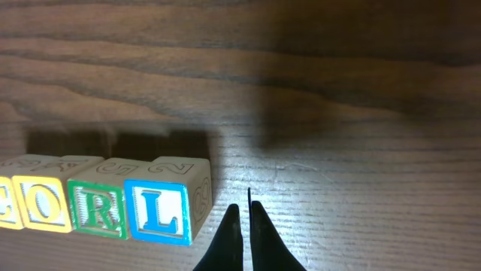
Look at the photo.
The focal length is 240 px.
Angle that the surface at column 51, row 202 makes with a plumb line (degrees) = 86
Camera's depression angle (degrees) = 72
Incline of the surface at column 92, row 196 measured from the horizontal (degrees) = 1
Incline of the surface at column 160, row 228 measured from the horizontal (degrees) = 3
